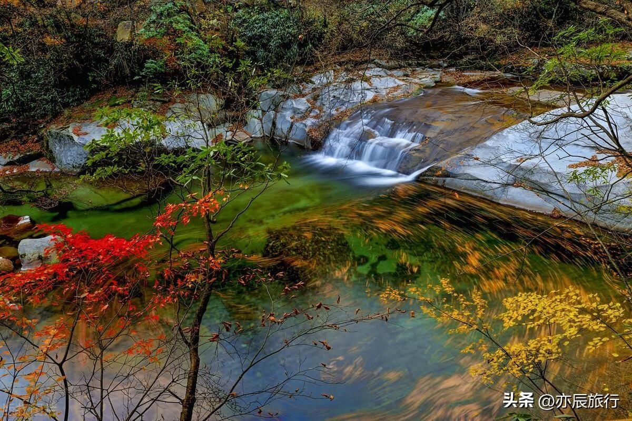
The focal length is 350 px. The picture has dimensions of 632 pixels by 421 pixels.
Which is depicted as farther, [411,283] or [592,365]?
[411,283]

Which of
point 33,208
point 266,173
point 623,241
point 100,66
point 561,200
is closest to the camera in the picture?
point 266,173

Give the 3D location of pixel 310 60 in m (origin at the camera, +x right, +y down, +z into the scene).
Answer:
(-0.25, -6.71, 15.47)

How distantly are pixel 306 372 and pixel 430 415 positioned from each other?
149cm

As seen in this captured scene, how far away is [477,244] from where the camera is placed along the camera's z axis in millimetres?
6301

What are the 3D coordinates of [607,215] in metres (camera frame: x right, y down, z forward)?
(5.36, 0.10, 6.35)

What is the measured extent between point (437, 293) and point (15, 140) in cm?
1397

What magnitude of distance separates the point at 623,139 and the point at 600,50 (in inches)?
187

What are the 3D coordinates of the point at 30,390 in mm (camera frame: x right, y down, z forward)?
(-2840, 1785, 3430)

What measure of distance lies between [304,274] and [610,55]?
15.8ft

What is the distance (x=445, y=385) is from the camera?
4062mm

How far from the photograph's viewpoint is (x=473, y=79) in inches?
483

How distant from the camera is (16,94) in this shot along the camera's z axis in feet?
39.2

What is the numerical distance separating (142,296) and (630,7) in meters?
6.52

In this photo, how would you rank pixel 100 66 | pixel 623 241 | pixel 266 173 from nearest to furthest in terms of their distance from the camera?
pixel 266 173 < pixel 623 241 < pixel 100 66

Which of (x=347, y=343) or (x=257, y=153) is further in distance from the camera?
(x=257, y=153)

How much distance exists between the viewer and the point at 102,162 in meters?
10.6

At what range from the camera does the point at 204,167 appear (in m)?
3.60

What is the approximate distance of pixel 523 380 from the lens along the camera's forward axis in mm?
3877

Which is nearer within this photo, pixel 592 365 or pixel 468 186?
pixel 592 365

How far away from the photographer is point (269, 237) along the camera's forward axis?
6.80 metres

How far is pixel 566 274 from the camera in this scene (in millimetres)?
5434

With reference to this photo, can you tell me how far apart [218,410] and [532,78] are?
1057 cm
